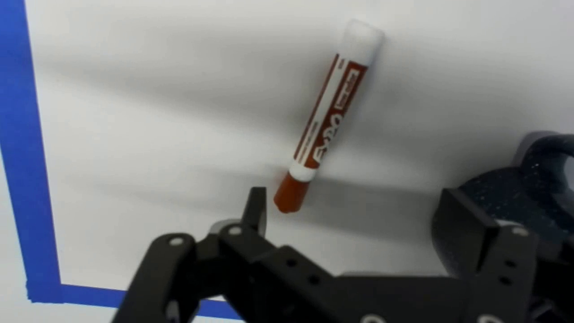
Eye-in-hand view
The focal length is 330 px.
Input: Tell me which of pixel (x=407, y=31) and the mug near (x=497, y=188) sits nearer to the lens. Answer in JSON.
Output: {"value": "pixel (x=407, y=31)"}
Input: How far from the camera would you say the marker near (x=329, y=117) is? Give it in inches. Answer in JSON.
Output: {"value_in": 7.0}
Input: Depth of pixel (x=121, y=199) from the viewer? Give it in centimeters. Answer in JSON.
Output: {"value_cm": 21.6}
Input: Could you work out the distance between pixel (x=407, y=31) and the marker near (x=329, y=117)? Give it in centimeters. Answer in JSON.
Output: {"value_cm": 6.0}
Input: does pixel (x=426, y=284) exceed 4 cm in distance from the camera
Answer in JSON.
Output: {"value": true}
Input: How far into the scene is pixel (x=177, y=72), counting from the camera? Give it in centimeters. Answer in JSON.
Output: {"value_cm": 17.5}
